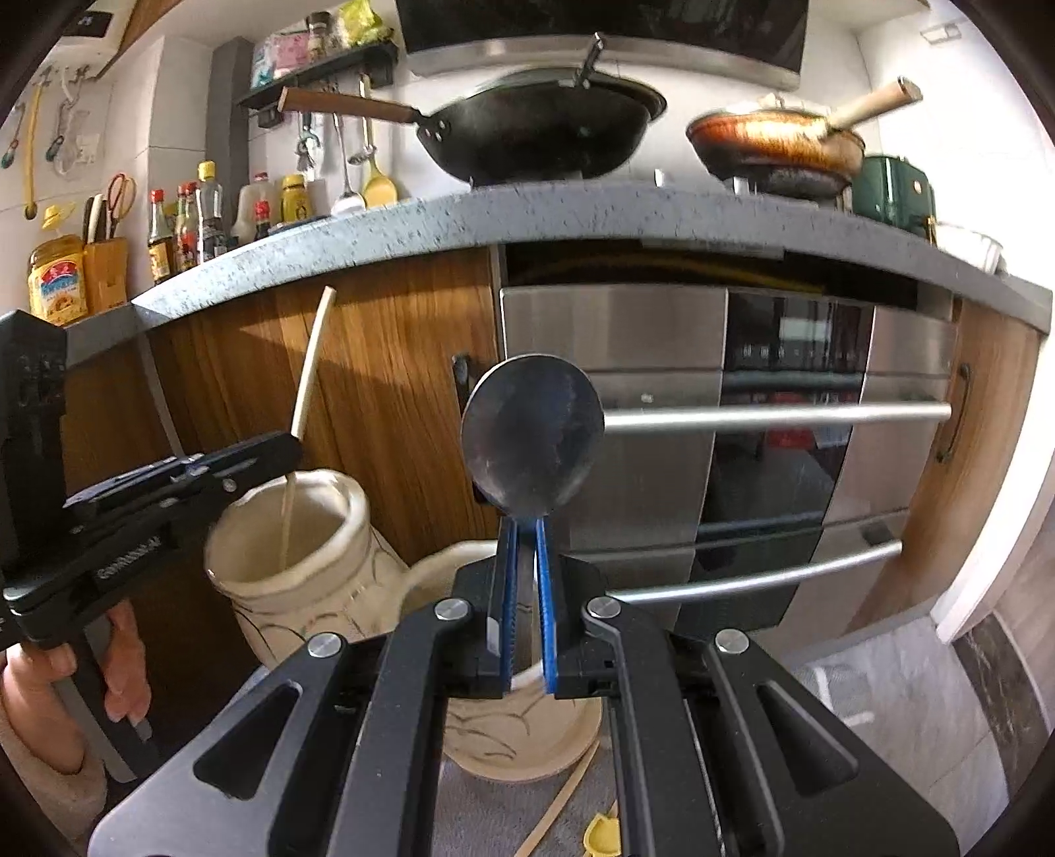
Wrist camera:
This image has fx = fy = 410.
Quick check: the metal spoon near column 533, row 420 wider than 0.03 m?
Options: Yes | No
Yes
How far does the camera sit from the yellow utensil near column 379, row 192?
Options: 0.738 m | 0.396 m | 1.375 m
0.738 m
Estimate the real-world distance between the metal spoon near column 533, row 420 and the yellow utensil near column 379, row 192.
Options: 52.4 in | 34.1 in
34.1 in
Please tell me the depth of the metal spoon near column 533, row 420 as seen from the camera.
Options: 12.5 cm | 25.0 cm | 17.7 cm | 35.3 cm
12.5 cm
